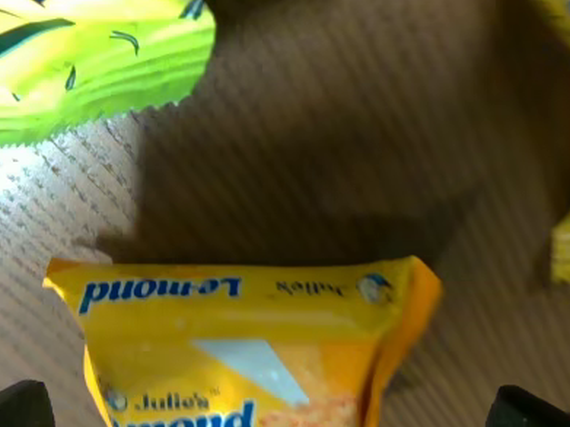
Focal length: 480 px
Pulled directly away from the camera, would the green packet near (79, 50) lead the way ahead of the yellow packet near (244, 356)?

no

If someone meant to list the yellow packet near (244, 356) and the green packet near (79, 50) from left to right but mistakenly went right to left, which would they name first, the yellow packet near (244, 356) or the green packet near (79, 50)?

the yellow packet

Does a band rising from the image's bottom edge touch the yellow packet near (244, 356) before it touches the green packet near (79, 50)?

yes

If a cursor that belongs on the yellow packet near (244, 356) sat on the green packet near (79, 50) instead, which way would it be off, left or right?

left

